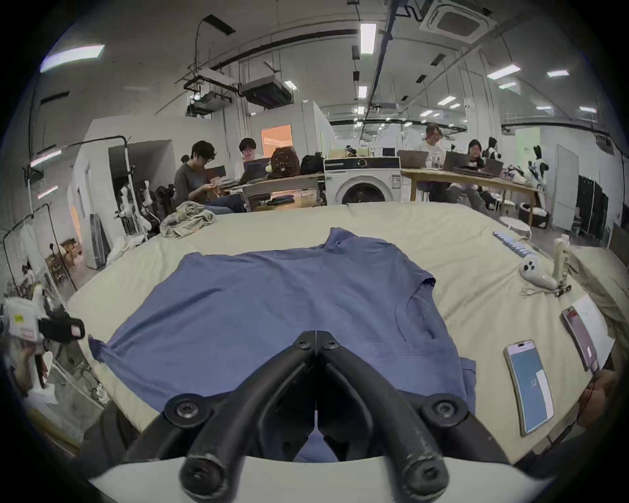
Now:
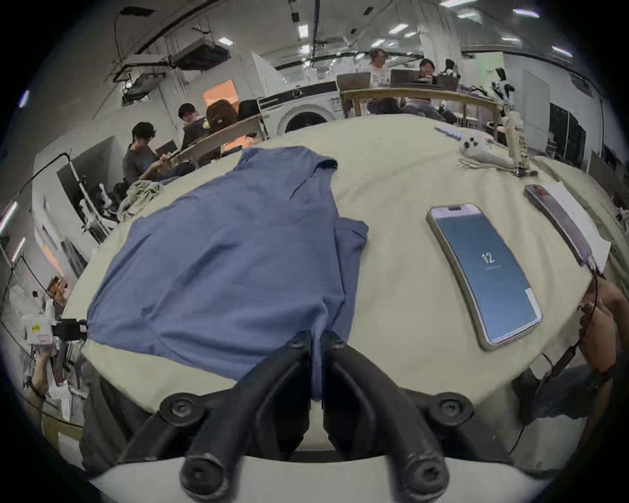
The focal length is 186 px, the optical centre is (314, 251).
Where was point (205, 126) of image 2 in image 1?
[268, 169]
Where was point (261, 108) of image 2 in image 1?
[326, 169]
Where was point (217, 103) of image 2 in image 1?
[283, 150]
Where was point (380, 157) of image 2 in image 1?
[464, 278]
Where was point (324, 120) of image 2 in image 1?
[382, 197]
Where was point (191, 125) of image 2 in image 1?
[252, 163]
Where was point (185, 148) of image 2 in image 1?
[243, 184]
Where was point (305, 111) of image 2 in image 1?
[366, 182]
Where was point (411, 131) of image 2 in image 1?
[476, 238]
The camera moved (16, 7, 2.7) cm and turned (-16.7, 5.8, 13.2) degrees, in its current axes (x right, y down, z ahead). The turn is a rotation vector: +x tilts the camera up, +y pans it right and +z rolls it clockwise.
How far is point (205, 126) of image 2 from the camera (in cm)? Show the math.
Same point in image 1: (268, 169)
Lens distortion: too large to triangulate
Depth by eye ≈ 109.1 cm
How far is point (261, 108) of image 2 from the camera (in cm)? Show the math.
Same point in image 1: (326, 169)
Lens distortion: too large to triangulate
Depth by eye ≈ 105.0 cm
